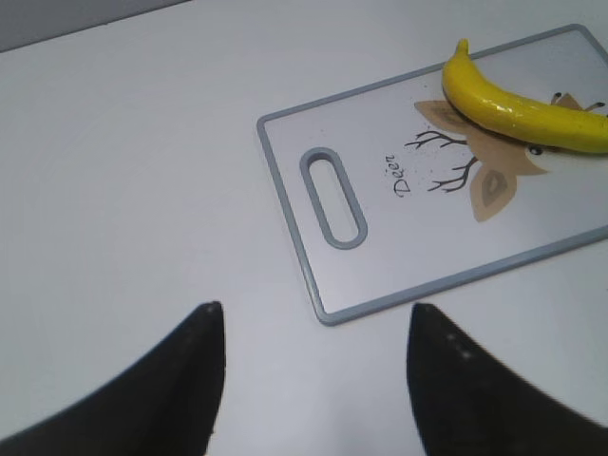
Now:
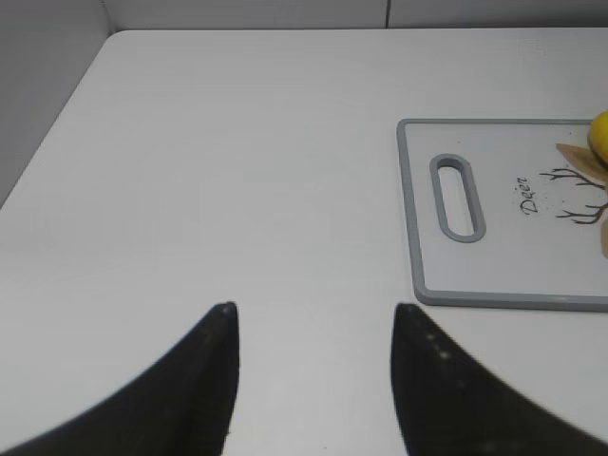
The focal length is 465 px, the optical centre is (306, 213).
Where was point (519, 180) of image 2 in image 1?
[387, 158]
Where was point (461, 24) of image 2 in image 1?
out of view
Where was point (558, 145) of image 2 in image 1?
[416, 105]
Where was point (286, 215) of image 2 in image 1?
[170, 272]
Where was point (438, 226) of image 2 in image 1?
[322, 236]
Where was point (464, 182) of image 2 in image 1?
[337, 175]
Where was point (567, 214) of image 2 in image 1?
[437, 184]
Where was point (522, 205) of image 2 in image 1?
[396, 188]
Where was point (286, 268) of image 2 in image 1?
hidden
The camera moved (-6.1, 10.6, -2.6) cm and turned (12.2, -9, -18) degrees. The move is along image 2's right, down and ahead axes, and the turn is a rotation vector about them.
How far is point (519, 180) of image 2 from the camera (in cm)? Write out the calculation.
Match in image 1: (387, 158)
Lens distortion: small
With the camera's turn undone = (387, 158) rotated by (-12.2, 9, 18) degrees = (463, 297)
Shift in y = 297 - 180 = 117 px
Pixels from centre = 297 - 213 = 84 px
Depth = (focal length * move down - pixels from centre * move ahead) / shift = (465 * 10.6 - 84 * (-2.6)) / 117 = (4929 - (-218.4)) / 117 = 5147.4 / 117 = 44.0 cm
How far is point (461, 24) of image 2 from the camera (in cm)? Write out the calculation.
Match in image 1: out of view, so can't triangulate
Depth ~ 64.2 cm
